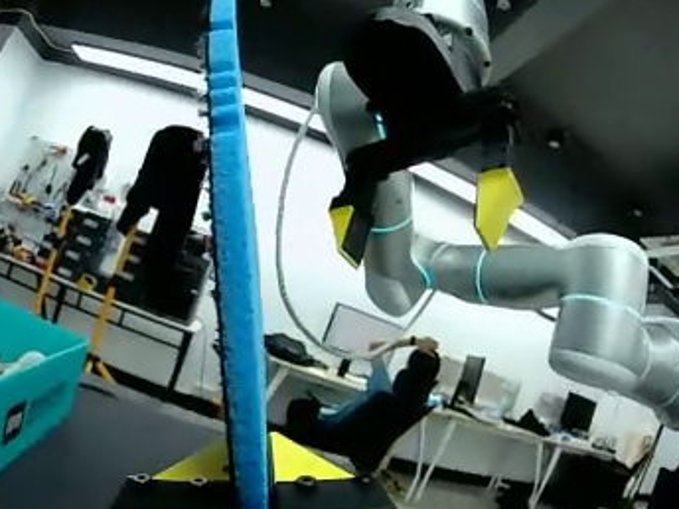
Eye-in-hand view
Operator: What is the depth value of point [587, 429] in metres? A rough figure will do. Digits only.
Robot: 3.8
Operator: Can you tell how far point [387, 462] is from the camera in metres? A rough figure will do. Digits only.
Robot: 3.4
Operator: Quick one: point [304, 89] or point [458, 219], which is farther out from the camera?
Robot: point [458, 219]
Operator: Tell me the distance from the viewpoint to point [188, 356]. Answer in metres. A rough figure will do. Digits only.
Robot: 3.1
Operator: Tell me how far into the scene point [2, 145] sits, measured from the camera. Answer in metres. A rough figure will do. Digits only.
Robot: 2.8
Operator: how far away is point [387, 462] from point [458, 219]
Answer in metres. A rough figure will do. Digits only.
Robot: 2.3
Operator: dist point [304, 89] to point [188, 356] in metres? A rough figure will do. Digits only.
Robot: 2.4
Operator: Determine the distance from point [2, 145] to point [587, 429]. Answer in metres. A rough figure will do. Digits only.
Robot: 6.6
